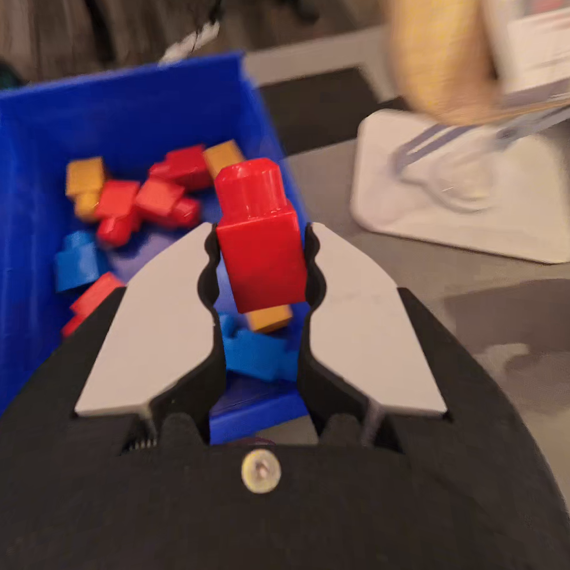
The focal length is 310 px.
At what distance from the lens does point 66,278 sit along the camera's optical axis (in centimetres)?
24.9

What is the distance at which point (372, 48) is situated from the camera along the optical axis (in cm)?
41.8

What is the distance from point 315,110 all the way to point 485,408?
0.393 meters

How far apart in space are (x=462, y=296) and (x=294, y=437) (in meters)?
0.200

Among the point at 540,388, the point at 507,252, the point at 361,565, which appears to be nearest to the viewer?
the point at 361,565

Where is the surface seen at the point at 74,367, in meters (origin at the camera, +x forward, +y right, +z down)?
(0.068, -0.047, 0.017)

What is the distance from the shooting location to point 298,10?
4.985 feet

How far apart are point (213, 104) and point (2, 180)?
0.616ft

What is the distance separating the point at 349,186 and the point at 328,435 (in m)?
0.320

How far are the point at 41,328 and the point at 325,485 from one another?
255 millimetres

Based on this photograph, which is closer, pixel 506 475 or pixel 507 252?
pixel 506 475

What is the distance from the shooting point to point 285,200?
121 millimetres

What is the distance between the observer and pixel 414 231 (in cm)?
32.8

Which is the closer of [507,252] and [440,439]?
[440,439]

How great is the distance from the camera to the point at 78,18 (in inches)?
55.01

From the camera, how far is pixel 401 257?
1.054 ft

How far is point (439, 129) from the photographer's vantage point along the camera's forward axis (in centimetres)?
26.2

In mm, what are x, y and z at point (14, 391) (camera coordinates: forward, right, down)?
(194, -170, 65)

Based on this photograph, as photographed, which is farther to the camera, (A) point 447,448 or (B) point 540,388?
(B) point 540,388

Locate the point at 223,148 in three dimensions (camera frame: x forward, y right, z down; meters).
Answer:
(0.302, -0.064, -0.142)

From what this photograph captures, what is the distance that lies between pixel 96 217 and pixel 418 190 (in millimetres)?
335

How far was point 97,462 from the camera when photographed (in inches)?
2.15

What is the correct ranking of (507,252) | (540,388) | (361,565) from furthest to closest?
1. (507,252)
2. (540,388)
3. (361,565)
